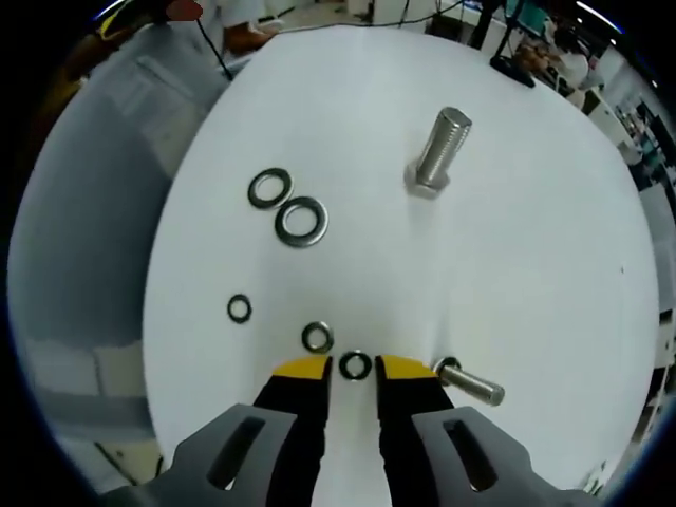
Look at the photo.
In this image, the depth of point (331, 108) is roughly 0.173m.
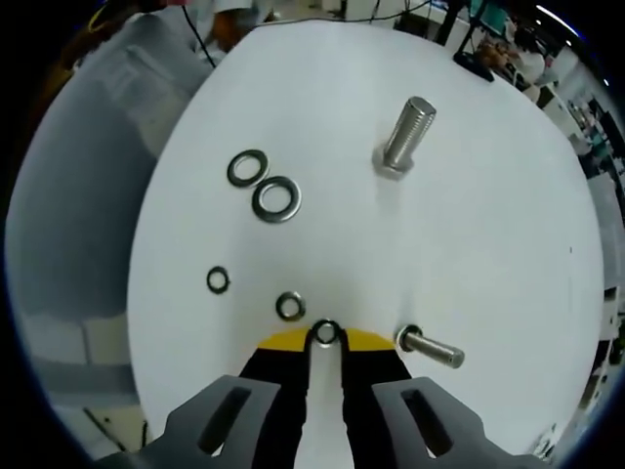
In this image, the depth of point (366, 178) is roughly 0.146m.
